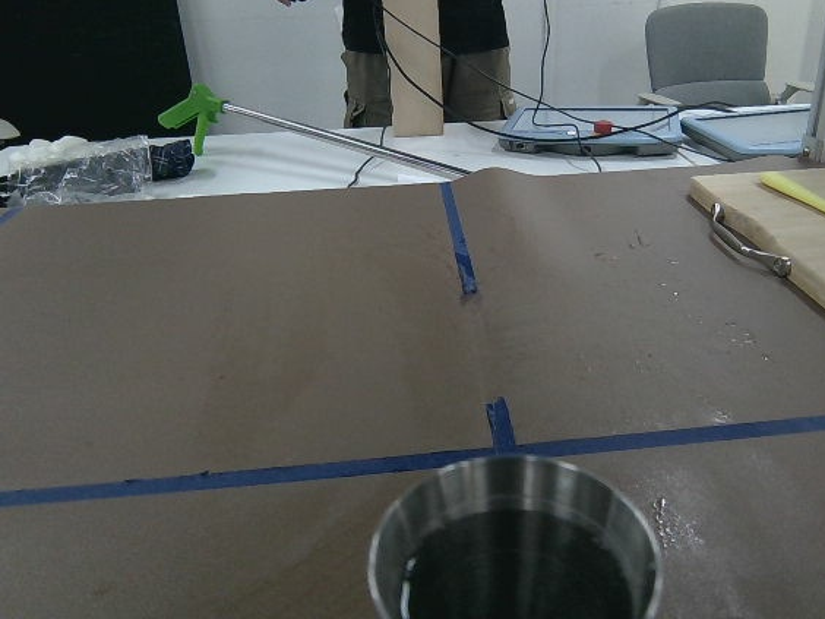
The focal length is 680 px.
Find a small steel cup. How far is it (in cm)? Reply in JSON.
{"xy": [502, 537], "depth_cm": 15.9}
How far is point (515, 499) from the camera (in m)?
0.157
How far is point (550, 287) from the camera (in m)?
0.456
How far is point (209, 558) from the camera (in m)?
0.262
